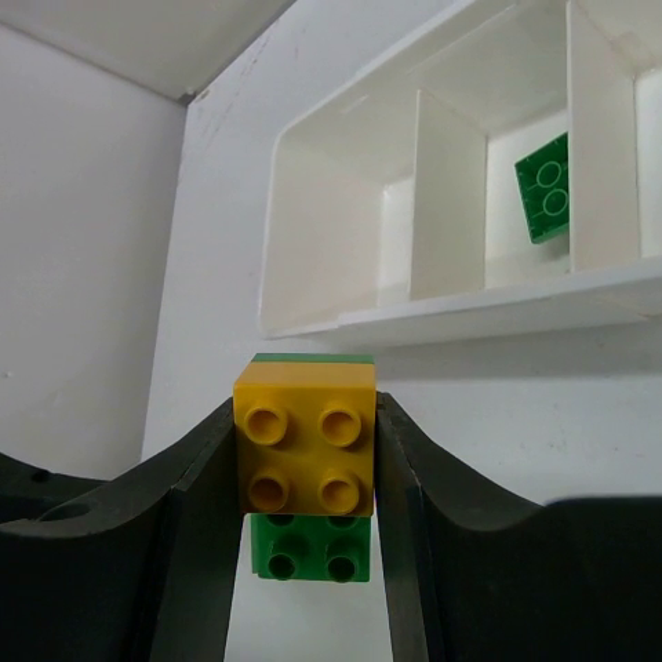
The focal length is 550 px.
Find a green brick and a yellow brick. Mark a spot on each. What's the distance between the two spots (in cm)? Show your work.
Green brick: pixel (315, 548), depth ≈ 14.6 cm
Yellow brick: pixel (302, 414), depth ≈ 12.1 cm
Offset across the image ≈ 4.0 cm
Depth offset = 14.6 - 12.1 = 2.5 cm
Distance = √(offset across the image² + depth offset²) = √(4.0² + 2.5²) = 4.7 cm
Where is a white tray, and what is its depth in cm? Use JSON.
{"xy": [397, 244], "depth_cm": 38.6}
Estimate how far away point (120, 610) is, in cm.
5.9
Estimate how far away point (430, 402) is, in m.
0.34
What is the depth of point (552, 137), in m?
0.30
